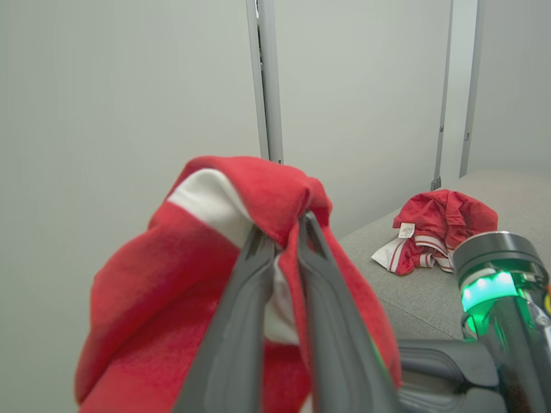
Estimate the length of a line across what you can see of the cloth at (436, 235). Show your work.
True span ≈ 16.1 cm
Opposite edges: (408, 273), (466, 196)
Apparent span = √((466 − 408)² + (273 − 196)²) = 96 px
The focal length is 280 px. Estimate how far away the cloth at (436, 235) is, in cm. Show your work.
Depth = focal length × true span / apparent span = 280 × 16.1 / 96 = 47.0 cm
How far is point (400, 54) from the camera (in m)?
1.033
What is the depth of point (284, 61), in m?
0.717
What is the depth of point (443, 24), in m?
1.191
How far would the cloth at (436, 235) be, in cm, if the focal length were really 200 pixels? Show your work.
Depth = focal length × true span / apparent span = 200 × 16.1 / 96 = 33.5 cm
